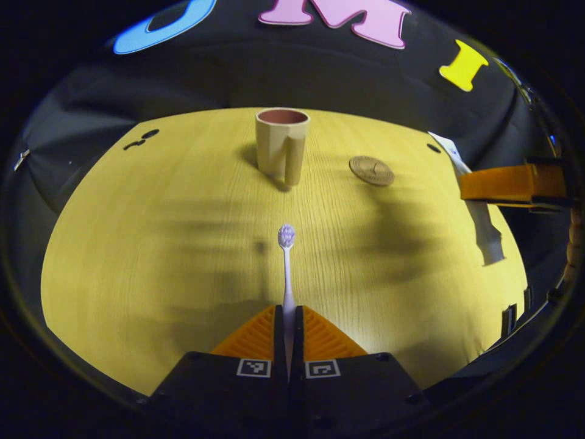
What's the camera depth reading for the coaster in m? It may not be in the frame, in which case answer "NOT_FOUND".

0.314 m

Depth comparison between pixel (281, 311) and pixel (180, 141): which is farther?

pixel (180, 141)

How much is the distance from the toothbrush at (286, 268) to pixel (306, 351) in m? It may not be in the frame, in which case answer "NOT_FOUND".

0.086 m

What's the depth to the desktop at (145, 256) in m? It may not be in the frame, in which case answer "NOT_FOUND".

0.181 m

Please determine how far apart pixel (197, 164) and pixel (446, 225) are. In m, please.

0.436 m

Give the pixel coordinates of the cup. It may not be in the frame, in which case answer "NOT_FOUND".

(281, 145)

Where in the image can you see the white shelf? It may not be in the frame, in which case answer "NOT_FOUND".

NOT_FOUND

